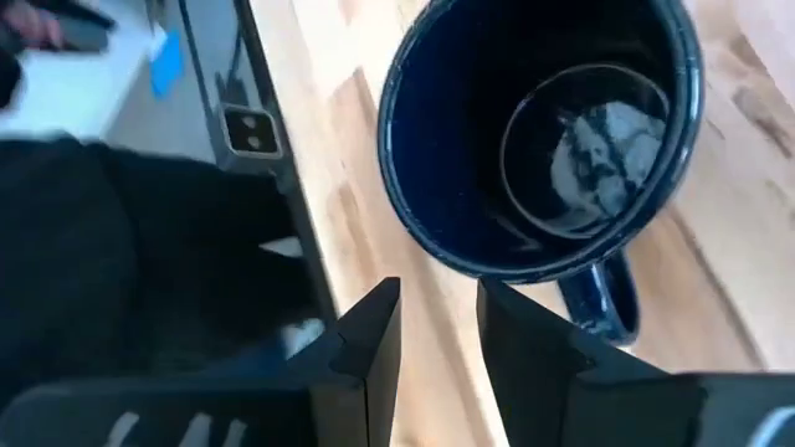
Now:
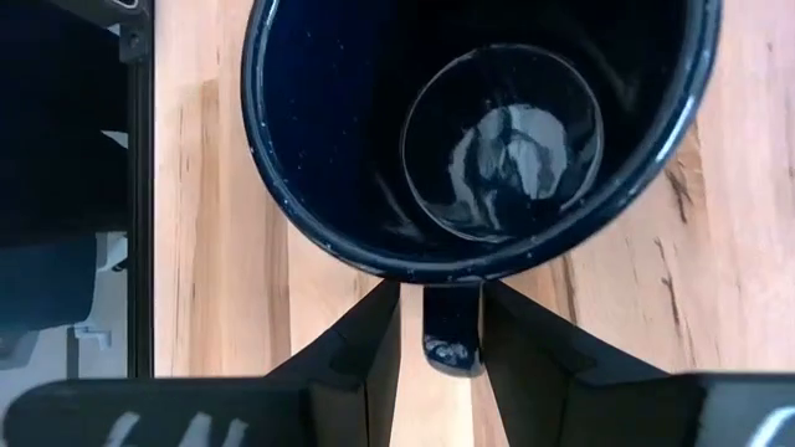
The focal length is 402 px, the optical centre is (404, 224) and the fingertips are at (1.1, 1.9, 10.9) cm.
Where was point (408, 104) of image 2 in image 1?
[496, 152]
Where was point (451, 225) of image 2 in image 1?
[564, 231]
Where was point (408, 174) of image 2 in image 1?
[520, 206]
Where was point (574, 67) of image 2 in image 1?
[620, 65]
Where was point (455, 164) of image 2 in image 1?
[557, 179]
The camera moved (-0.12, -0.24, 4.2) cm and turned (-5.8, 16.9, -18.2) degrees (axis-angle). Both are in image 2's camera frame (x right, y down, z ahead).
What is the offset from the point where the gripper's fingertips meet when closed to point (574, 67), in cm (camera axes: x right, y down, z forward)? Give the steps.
Match in image 1: (620, 65)
Lens distortion: small
Without the rotation = (620, 65) rotated by (5.8, -16.9, 18.2) degrees = (531, 91)
Disparity in x = 531 − 574 = -43 px
Pixels from centre = 531 − 404 = 127 px
Depth = (focal length × move right − pixels from centre × move ahead) / disparity = (402 × (-0.12) − 127 × 4.2) / (-43) = (-48.24 − 533.4) / (-43) = -581.64 / (-43) = 13.5 cm
Right of the camera = (x − centre x) × depth / focal length = (574 − 404) × 13.5 / 402 = 5.7 cm
Down from the camera = (y − centre y) × depth / focal length = (67 − 224) × 13.5 / 402 = -5.3 cm
From the fingertips = (right, down, depth) − fingertips = (5.7, -5.3, 13.5) − (1.1, 1.9, 10.9) = (4.6, -7.2, 2.6) cm
Between the fingers? no
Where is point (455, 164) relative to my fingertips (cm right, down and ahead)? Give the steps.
Match in image 1: (557, 179)
Lens distortion: small
Without the rotation = (557, 179) rotated by (5.8, -16.9, 18.2) degrees = (446, 172)
Disparity in x = 446 − 455 = -9 px, too small to triangulate
Depth ≈ 15.3 cm
Right of the camera = (x − centre x) × depth / focal length = (455 − 404) × 15.3 / 402 = 1.9 cm
Down from the camera = (y − centre y) × depth / focal length = (164 − 224) × 15.3 / 402 = -2.3 cm
From the fingertips = (right, down, depth) − fingertips = (1.9, -2.3, 15.3) − (1.1, 1.9, 10.9) = (0.8, -4.2, 4.4) cm
Between the fingers? no
